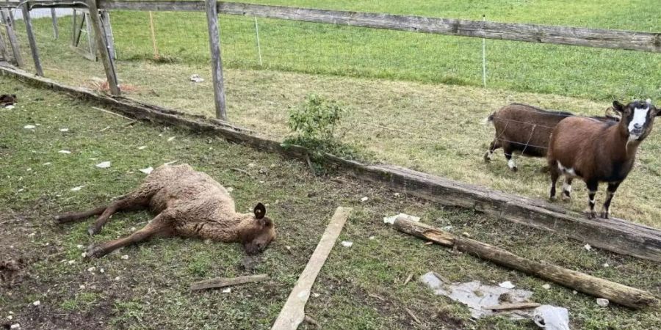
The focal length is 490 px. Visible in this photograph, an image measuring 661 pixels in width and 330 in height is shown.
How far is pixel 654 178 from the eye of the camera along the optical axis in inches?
230

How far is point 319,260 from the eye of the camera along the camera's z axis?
3.97m

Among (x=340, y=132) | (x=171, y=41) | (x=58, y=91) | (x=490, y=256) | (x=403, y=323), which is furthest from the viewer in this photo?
(x=171, y=41)

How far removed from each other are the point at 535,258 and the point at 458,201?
0.98 meters

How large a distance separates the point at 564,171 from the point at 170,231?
149 inches

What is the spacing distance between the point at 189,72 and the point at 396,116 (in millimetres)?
5969

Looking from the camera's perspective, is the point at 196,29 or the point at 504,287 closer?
the point at 504,287

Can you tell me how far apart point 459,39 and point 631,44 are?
10.7 m

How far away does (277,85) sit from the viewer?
10.5 m

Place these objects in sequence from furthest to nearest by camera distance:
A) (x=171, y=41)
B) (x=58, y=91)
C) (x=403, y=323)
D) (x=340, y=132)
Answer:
1. (x=171, y=41)
2. (x=58, y=91)
3. (x=340, y=132)
4. (x=403, y=323)

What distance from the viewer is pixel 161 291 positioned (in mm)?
3658

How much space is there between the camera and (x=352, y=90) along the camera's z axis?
32.8ft

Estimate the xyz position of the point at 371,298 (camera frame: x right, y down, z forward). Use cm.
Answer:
(30, 98, 360)

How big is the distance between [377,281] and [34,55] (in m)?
9.41

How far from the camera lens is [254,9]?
7.35 meters

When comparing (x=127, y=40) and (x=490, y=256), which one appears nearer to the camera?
(x=490, y=256)

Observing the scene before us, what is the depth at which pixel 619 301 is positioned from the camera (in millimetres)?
3449

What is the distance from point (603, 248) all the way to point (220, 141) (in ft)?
15.3

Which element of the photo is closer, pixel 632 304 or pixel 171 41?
pixel 632 304

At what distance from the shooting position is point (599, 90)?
9.70 meters

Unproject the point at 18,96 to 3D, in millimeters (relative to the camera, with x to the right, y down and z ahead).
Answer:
(-5614, -1236, 8852)

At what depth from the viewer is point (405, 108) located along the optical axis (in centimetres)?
876

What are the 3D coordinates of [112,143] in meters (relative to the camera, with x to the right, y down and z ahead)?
(-2.93, -0.29, 6.61)
